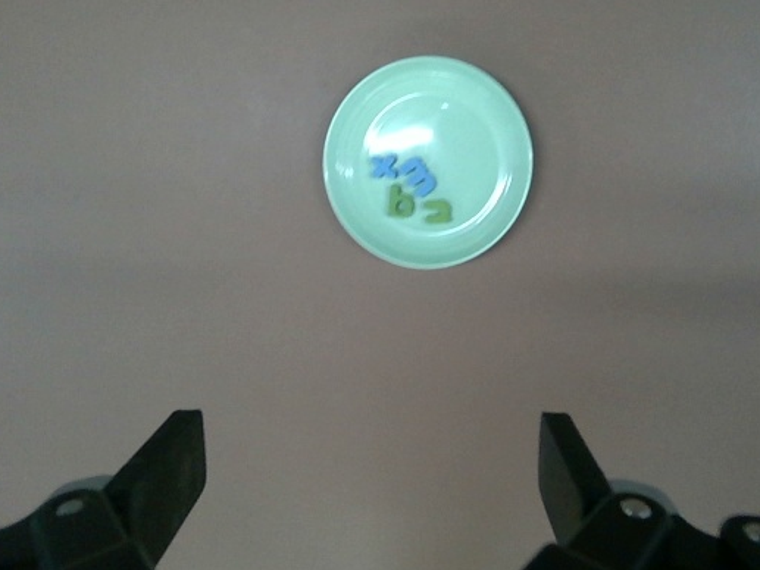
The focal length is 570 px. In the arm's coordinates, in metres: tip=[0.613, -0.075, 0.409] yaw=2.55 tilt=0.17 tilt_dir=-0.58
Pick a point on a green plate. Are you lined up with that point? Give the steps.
Green plate: at (427, 146)
Spot straight below the gripper: (464, 256)
Error right in the image: about -0.037 m
Error up in the image: about 0.107 m
Image right, in the arm's axes = (cos(yaw), sin(yaw)) = (cos(2.55), sin(2.55)) = (-0.830, 0.558)
Image up, in the arm's axes = (-sin(yaw), cos(yaw)) = (-0.558, -0.830)
Move = error right * image right + error up * image up = -0.037 * (-0.830, 0.558) + 0.107 * (-0.558, -0.830) = (-0.029, -0.109) m
Target = tip + move = (0.613, -0.075) + (-0.029, -0.109) = (0.584, -0.184) m
Distance to move = sqrt((-0.029)^2 + (-0.109)^2) = 0.113 m
Lined up (within 0.02 m)? 0.113 >= 0.02, so no
